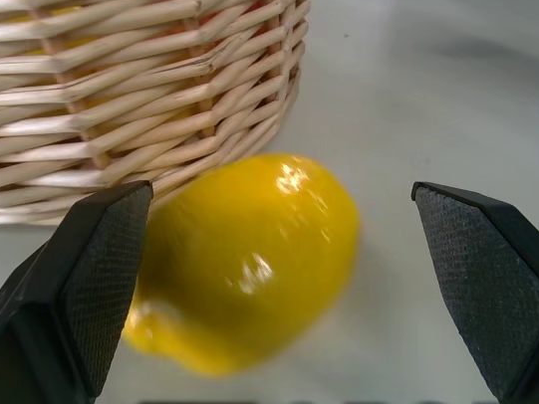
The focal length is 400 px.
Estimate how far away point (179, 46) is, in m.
0.110
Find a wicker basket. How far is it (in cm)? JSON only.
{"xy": [114, 55], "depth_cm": 10.3}
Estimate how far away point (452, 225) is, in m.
0.086
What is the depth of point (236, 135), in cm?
14.7
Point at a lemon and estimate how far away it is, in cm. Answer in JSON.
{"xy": [249, 254], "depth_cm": 9.5}
